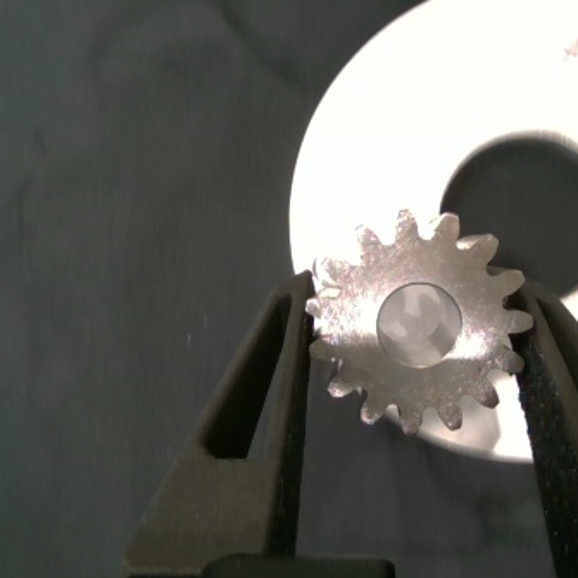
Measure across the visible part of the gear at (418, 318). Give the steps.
Physical size ≈ 3.6 cm
Endpoints: (406, 210), (429, 408)
Size in pixels = √((429 - 406)² + (408 - 210)²) = 199 px
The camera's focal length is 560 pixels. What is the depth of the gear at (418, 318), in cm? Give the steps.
Distance = focal length · physical size / size in pixels = 560 · 3.6 / 199 = 10.1 cm
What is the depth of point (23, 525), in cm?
17.7
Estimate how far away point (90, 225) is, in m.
0.174
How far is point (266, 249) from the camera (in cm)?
17.2
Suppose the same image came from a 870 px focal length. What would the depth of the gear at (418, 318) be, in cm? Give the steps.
Distance = focal length · physical size / size in pixels = 870 · 3.6 / 199 = 15.7 cm
